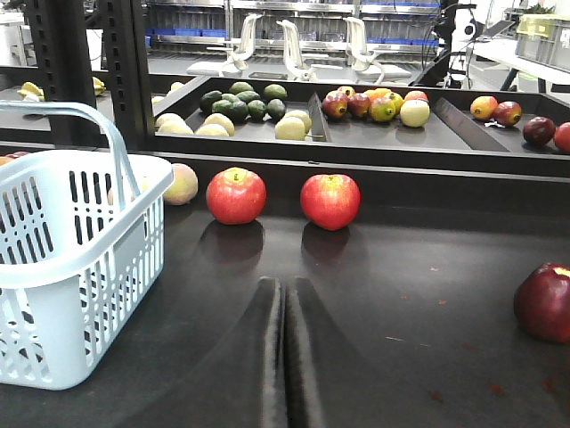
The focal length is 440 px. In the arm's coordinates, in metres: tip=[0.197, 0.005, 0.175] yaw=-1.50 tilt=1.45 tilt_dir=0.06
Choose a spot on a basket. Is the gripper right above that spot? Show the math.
Basket: pixel (82, 258)
Spot straight below the gripper: below the image
Error right in the image ≈ -0.151 m
Error up in the image ≈ 0.203 m
Image right, in the arm's axes = (cos(yaw), sin(yaw)) = (cos(-1.50), sin(-1.50)) = (0.071, -0.997)
Image up, in the arm's axes = (-sin(yaw), cos(yaw)) = (0.997, 0.071)
Move = error right * image right + error up * image up = -0.151 * (0.071, -0.997) + 0.203 * (0.997, 0.071) = (0.192, 0.165) m
New position = tip + move = (0.197, 0.005) + (0.192, 0.165) = (0.389, 0.170) m
Length of the move = sqrt(0.192^2 + 0.165^2) = 0.253 m
Lined up (within 0.02 m)? 0.253 >= 0.02, so no
